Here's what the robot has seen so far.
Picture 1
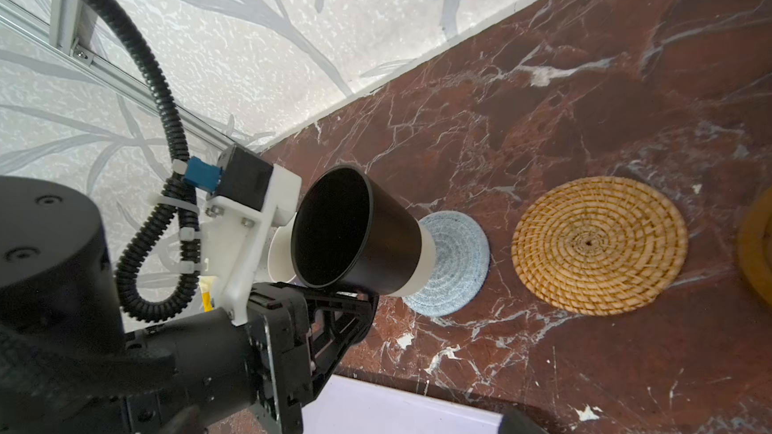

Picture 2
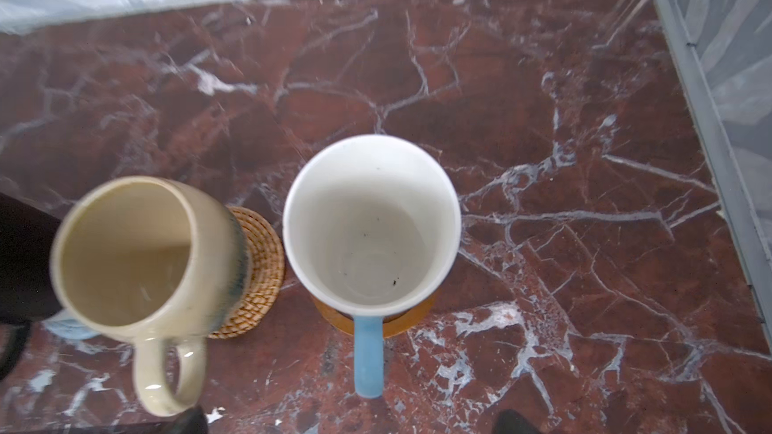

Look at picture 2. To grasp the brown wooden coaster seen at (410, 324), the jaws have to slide right.
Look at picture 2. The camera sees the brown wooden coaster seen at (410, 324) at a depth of 226 mm.
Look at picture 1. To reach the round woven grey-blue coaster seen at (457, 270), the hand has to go right.
